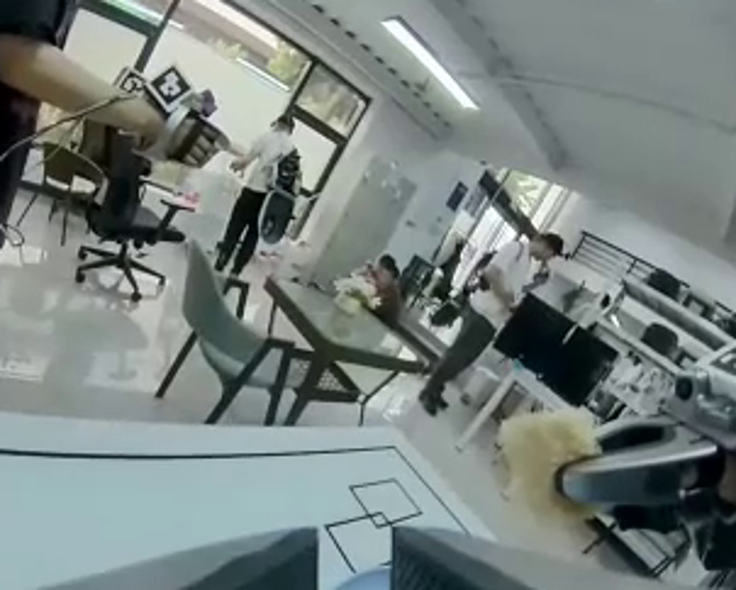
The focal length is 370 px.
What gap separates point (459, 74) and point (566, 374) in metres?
3.051

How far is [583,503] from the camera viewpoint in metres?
0.198

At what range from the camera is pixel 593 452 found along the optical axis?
8.24 inches

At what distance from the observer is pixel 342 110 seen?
4575mm

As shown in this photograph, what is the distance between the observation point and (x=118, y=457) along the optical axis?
0.285m

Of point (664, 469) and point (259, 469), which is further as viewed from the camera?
point (259, 469)

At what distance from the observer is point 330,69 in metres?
4.245

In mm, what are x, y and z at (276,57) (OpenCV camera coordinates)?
(-1005, -2750, 3864)

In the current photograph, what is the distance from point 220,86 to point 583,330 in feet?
13.870

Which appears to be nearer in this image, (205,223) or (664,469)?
(664,469)

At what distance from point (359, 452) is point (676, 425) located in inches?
16.23

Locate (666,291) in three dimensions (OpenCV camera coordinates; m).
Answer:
(2.557, -0.109, 2.702)

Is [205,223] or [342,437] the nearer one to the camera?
[342,437]

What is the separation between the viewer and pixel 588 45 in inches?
83.32

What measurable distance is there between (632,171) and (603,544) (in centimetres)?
351.1

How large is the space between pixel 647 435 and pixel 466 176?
5.714 metres

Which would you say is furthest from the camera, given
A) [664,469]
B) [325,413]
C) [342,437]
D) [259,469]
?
[325,413]

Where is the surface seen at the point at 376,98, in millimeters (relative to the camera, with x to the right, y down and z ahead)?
(119, -2476, 4450)

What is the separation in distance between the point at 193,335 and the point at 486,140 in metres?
4.547

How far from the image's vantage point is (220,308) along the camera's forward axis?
1059 mm

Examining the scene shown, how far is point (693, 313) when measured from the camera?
243.4cm

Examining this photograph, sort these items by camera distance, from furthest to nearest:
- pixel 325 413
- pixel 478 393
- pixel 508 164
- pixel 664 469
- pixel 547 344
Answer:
pixel 508 164 → pixel 478 393 → pixel 547 344 → pixel 325 413 → pixel 664 469

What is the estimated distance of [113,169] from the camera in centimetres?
183.8
